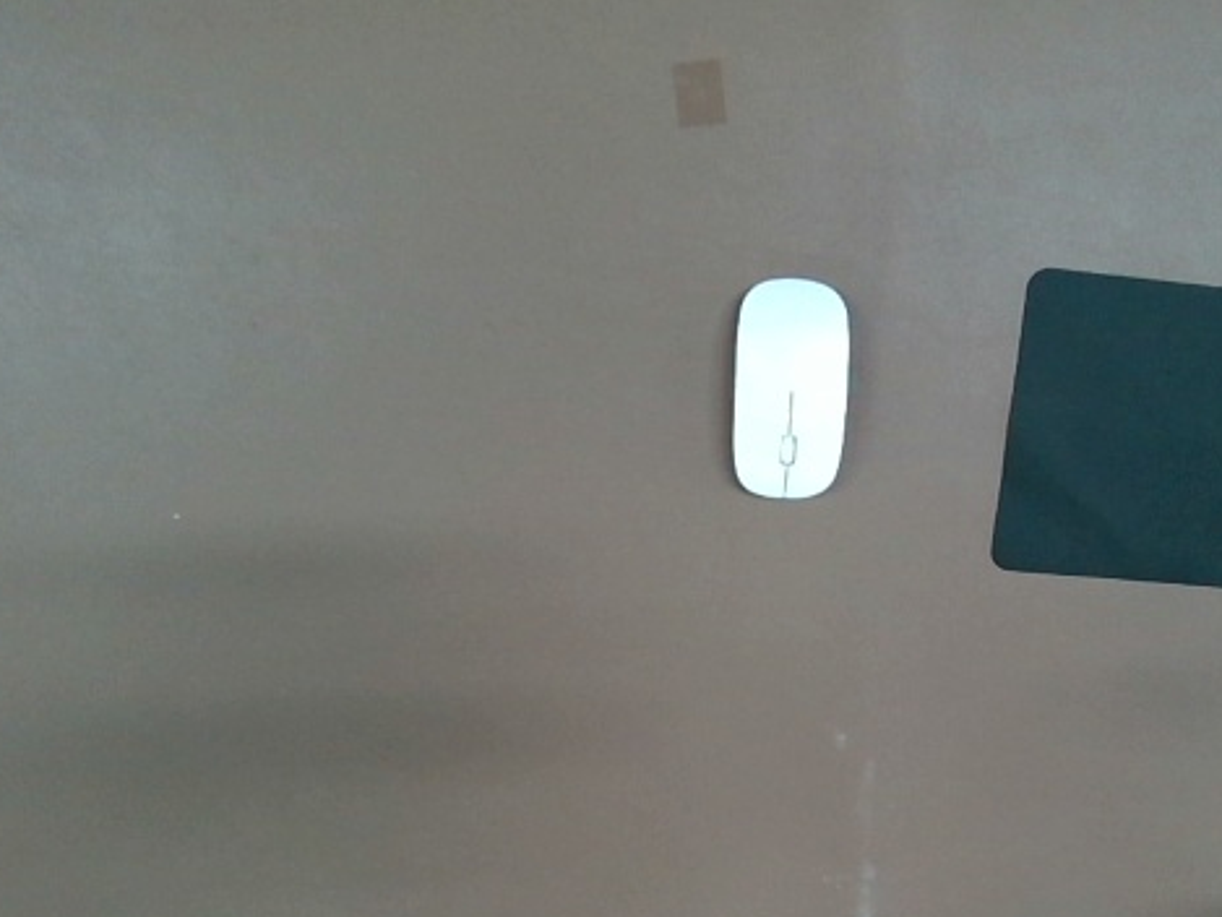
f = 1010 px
Please work out how wide the white mouse @ (790, 329) is.
~6 cm
The length of the white mouse @ (790, 329) is what?
~11 cm
Give me the range from the camera to the white mouse @ (790, 329).
~52 cm
